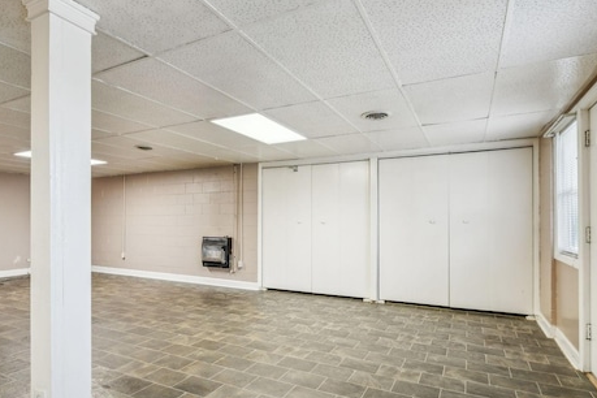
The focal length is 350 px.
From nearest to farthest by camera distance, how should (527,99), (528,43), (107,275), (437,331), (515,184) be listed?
(528,43) → (527,99) → (437,331) → (515,184) → (107,275)

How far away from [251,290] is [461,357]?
4097 mm

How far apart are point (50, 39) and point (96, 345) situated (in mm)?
3160

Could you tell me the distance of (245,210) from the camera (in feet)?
23.0

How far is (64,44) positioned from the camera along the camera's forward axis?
5.60 feet

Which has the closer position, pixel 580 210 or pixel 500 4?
pixel 500 4

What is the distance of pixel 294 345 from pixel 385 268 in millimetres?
2581

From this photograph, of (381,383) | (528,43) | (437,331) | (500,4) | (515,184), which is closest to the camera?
(500,4)

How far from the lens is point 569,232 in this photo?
3.99m

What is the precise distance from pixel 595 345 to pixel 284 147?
418cm

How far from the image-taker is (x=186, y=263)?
7.48 metres

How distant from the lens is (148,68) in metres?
2.58

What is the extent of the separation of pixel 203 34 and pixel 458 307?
5.06m

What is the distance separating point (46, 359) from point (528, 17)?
3038mm

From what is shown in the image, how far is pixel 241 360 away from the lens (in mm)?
3214

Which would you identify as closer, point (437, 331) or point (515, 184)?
point (437, 331)

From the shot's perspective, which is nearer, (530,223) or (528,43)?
(528,43)

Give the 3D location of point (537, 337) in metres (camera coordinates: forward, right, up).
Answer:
(4.11, 2.73, -1.60)

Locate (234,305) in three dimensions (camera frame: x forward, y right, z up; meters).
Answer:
(5.47, -1.04, -1.71)

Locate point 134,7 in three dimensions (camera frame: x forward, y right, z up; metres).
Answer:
(1.85, -0.86, 1.00)

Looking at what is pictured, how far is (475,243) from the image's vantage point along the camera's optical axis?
17.3 ft

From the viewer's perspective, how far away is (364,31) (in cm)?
219

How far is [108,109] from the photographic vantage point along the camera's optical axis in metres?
3.52
